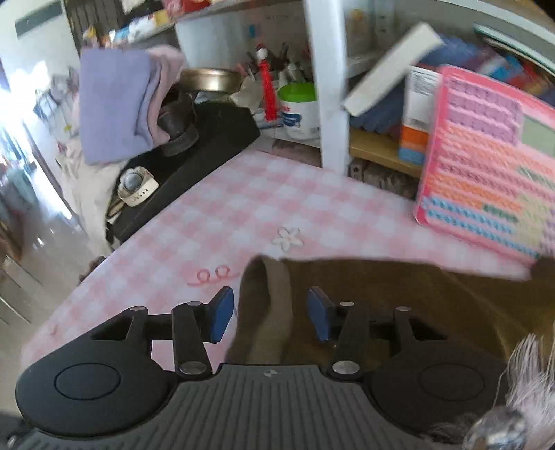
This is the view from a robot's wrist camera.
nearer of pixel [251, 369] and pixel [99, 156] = Pixel [251, 369].
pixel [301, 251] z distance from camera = 30.8cm.
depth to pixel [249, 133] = 50.4cm.
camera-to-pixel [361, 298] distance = 23.0cm.
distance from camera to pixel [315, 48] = 28.1cm.
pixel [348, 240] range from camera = 31.0cm.
